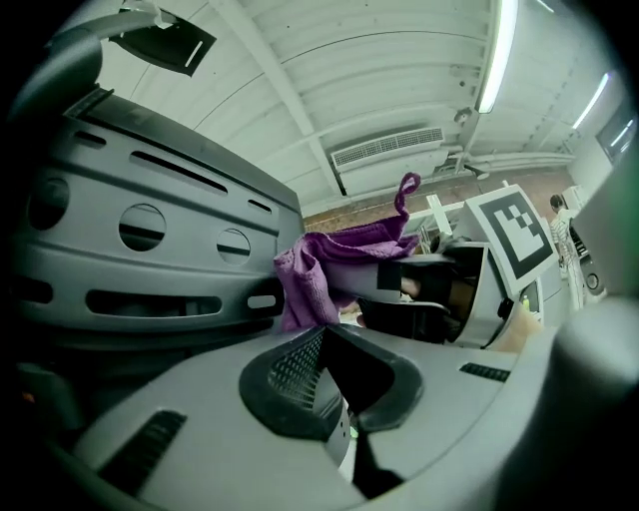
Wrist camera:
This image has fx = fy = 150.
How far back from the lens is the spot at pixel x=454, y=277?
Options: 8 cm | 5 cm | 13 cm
8 cm
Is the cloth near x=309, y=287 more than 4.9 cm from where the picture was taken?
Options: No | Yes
Yes
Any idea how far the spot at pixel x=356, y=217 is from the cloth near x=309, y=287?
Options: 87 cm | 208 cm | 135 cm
208 cm
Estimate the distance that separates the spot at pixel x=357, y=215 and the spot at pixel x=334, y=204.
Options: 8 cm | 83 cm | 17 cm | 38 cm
38 cm
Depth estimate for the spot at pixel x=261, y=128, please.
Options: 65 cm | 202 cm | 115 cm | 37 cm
115 cm
